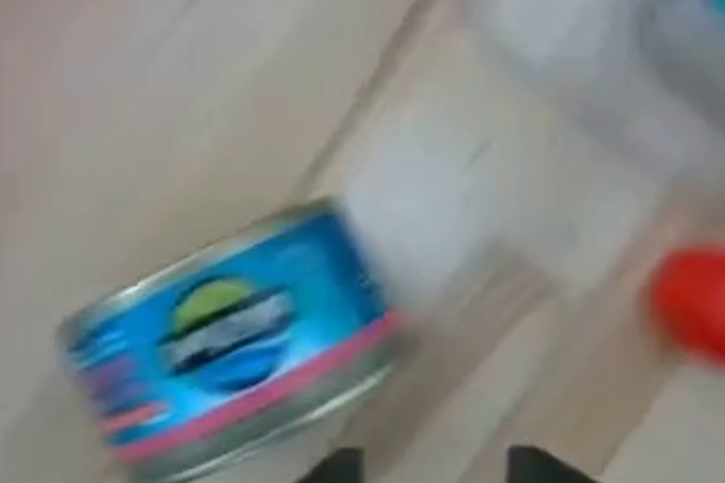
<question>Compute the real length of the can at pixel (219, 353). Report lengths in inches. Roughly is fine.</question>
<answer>3 inches</answer>
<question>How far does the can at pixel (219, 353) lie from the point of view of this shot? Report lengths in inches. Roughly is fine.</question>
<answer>6 inches</answer>
